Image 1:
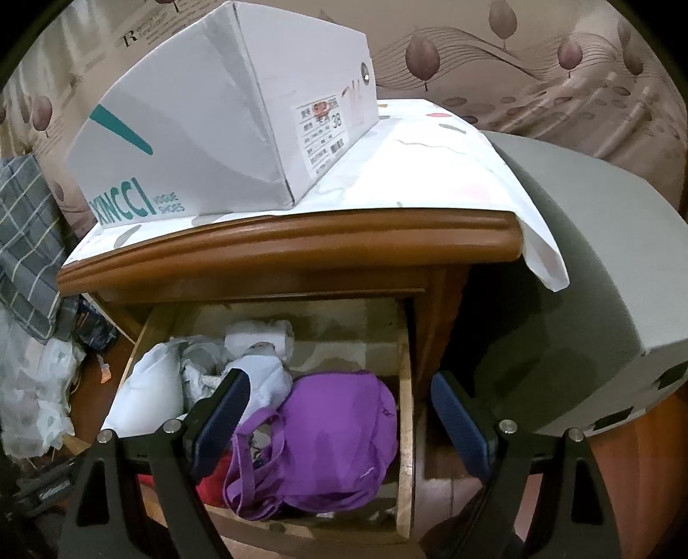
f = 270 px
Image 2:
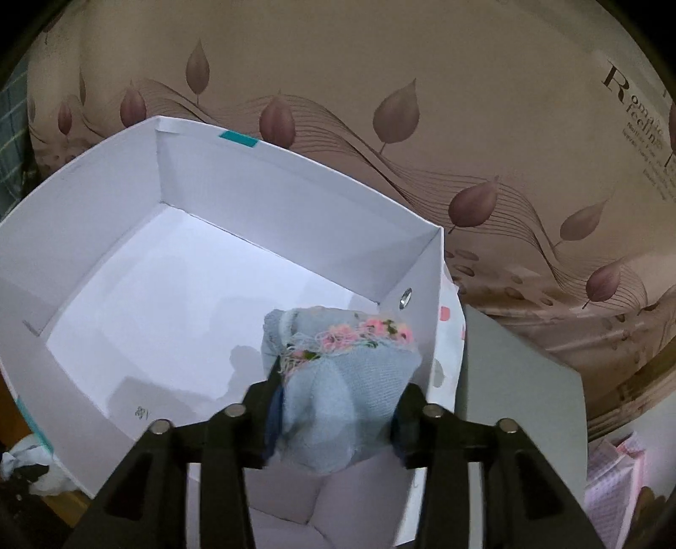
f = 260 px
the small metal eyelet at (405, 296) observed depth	20.2 centimetres
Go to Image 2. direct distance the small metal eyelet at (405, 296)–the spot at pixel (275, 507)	19.3 centimetres
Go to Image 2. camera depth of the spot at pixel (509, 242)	31.7 centimetres
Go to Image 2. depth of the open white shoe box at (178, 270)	21.1 centimetres
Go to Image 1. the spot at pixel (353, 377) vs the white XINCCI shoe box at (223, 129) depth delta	9.6 centimetres
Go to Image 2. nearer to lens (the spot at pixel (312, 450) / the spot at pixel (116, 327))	the spot at pixel (312, 450)
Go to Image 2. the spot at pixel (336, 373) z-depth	8.9 centimetres
